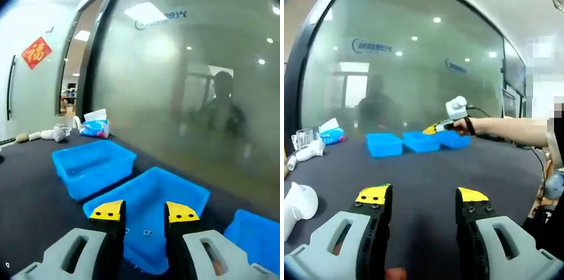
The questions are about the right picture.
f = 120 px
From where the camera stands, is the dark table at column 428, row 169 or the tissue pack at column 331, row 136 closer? dark table
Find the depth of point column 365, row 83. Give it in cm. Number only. 56.1
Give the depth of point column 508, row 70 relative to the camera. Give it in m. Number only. 0.613
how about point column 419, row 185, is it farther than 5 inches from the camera Yes
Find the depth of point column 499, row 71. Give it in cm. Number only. 111.9
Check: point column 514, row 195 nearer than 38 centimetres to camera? Yes
